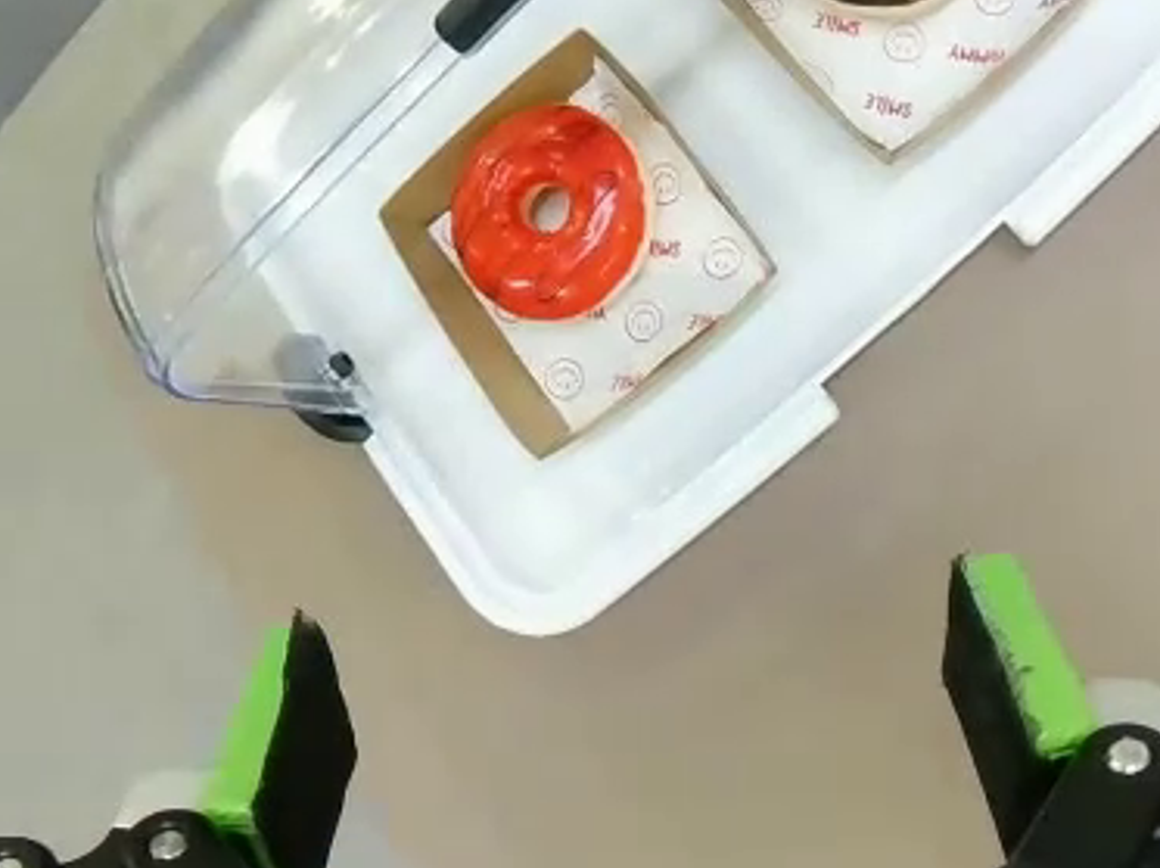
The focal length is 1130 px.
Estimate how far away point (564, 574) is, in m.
0.482
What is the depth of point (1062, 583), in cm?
41.2
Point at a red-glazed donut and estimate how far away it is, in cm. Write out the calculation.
Pixel: (548, 147)
Edges: (548, 107), (548, 318)
Size in the image = 318 - 107 = 211 px
True size: about 9.2 cm
Depth = focal length * true size / size in the image = 1130 * 9.2 / 211 = 49.3 cm
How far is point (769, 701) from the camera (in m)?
0.454
